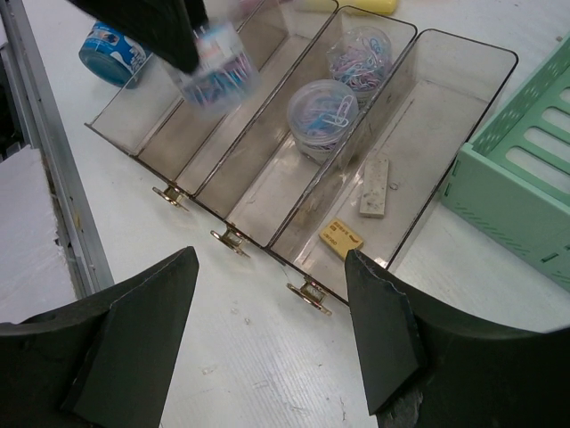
If a box is put right beside the blue-lidded jar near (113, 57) on its left-hand side in the picture, is it horizontally closer to the yellow eraser near (337, 234) than the blue-lidded jar is?
Answer:
No
With y measured downward from the top of the image, whose center has the lower y number, the yellow eraser near (337, 234) or the blue-lidded jar?
Answer:
The blue-lidded jar
Scrolling through this picture from its lower end, which of the blue-lidded jar or the yellow eraser near (337, 234) do you come across first?
Answer:
The yellow eraser
Looking from the camera, on which side of the yellow eraser near (337, 234) would you fail to find the blue-lidded jar, right or left?
Answer:
Right
Of the two upright gridlines in a rule-of-thirds overlay, which one, right or left, is more distant from the white eraser near (372, 202)?
Answer:
Left
